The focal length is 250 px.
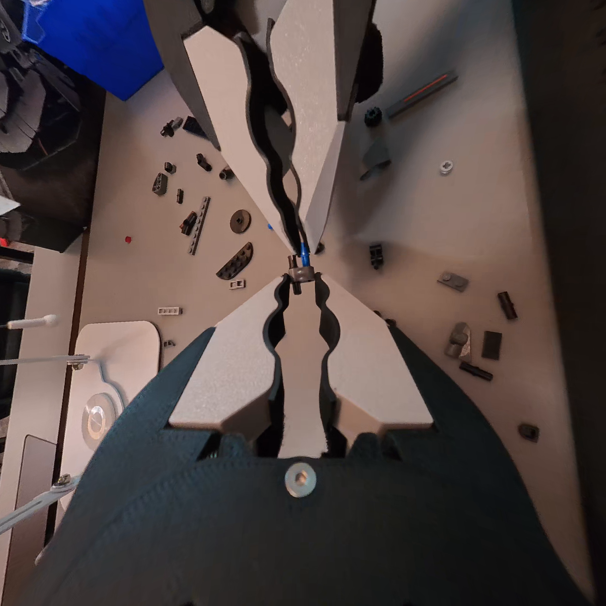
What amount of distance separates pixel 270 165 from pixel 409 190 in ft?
0.37

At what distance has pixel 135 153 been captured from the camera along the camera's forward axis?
0.34 m

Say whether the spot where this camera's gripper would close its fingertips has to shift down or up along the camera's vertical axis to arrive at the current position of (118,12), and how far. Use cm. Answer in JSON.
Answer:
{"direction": "up", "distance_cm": 30.0}

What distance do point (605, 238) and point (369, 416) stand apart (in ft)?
0.50

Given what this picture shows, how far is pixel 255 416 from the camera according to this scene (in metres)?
0.07

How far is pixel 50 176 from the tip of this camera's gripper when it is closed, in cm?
41.8

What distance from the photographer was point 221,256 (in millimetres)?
255

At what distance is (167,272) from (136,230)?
89 mm

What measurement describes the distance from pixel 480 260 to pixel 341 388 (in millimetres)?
143

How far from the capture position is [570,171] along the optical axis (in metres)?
0.13

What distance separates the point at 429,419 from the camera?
6.3cm

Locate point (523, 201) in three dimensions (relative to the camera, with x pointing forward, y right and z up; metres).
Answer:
(0.154, 0.134, 0.061)

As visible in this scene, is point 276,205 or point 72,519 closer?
point 72,519

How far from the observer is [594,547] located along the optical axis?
0.395 feet

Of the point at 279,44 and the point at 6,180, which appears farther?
the point at 6,180

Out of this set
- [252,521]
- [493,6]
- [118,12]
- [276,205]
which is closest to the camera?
[252,521]

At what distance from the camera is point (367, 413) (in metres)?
0.07

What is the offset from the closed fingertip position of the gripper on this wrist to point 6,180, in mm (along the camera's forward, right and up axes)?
(153, -355, 131)

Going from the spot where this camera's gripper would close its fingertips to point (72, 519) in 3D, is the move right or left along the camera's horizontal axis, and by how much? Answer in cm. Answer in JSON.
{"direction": "left", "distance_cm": 4.3}

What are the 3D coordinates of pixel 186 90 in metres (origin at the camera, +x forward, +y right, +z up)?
(0.115, -0.053, 0.096)

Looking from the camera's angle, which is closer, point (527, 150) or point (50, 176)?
point (527, 150)

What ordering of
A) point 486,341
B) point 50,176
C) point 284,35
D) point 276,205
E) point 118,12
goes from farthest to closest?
1. point 50,176
2. point 118,12
3. point 486,341
4. point 276,205
5. point 284,35

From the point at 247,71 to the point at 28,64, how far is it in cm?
44.6

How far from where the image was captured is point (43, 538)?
32.5cm

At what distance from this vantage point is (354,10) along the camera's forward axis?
86 mm

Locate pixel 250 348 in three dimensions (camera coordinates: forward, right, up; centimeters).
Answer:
(8.5, -1.7, -1.5)

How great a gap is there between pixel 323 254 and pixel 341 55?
0.12m
